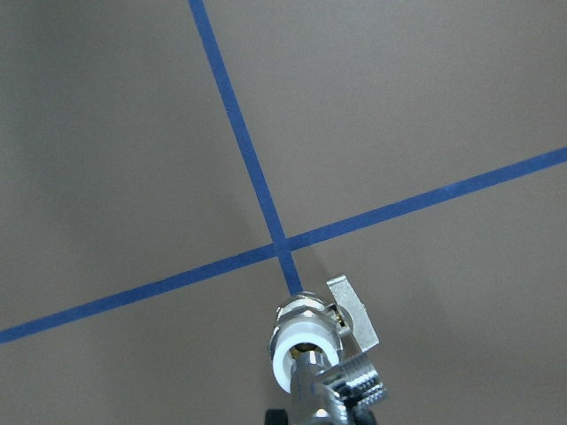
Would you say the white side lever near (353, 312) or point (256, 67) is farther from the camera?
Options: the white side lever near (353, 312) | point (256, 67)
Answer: point (256, 67)
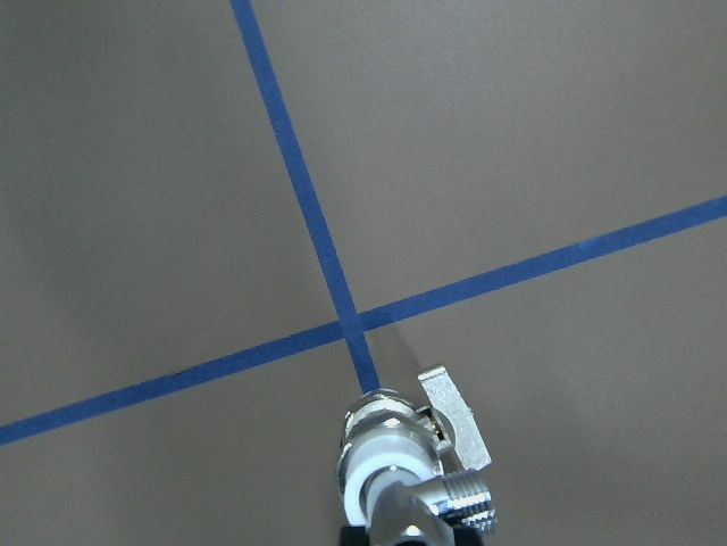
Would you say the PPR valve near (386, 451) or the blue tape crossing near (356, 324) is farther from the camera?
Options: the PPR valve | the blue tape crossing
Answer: the blue tape crossing
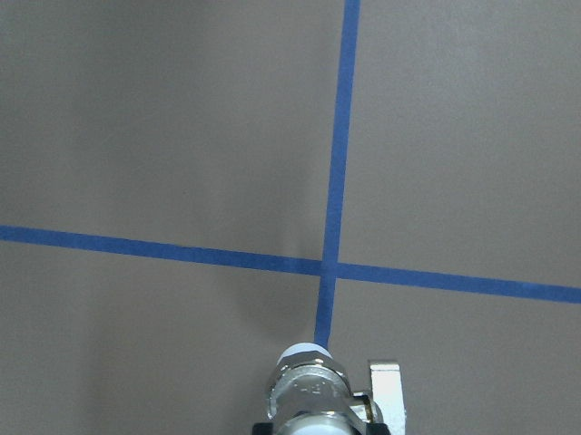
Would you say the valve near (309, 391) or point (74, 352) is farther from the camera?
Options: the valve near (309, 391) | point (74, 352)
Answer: point (74, 352)
